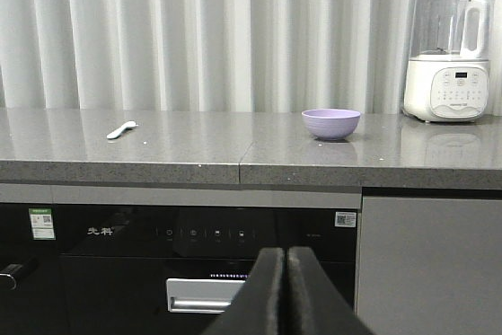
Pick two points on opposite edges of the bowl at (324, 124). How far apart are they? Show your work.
Real size ≈ 11.6 cm
Edges: (304, 124), (356, 124)
Apparent size = 356 - 304 = 52 px
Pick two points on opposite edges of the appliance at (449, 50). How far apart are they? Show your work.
Real size ≈ 20.4 cm
Edges: (411, 48), (488, 53)
Apparent size = √((488 - 411)² + (53 - 48)²) = 77 px
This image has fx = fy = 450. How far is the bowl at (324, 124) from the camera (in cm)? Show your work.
Distance = focal length × real size / apparent size = 450 × 11.6 / 52 = 100.4 cm
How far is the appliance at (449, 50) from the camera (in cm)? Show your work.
Distance = focal length × real size / apparent size = 450 × 20.4 / 77 = 119.2 cm
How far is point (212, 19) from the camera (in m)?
1.38
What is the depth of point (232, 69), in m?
1.43
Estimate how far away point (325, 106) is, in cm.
142.5
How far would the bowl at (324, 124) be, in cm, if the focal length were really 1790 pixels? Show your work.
Distance = focal length × real size / apparent size = 1790 × 11.6 / 52 = 399.3 cm
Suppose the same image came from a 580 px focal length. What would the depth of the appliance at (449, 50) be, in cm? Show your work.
Distance = focal length × real size / apparent size = 580 × 20.4 / 77 = 153.7 cm
